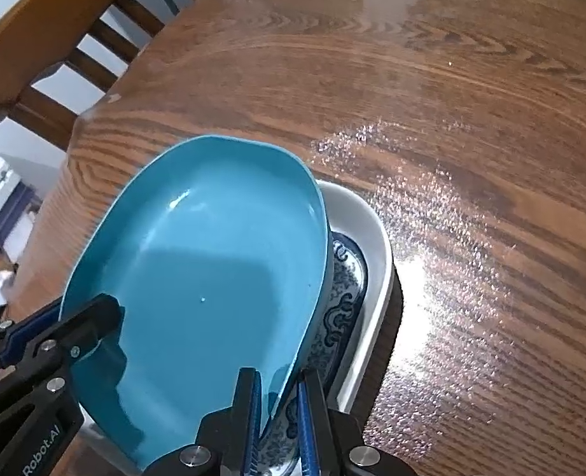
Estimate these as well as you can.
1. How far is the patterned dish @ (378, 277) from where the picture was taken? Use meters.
0.142 m
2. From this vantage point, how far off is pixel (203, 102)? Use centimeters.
26.5 cm
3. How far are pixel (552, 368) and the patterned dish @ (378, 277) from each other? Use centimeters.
8.1 cm
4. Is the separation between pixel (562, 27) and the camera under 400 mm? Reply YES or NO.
YES
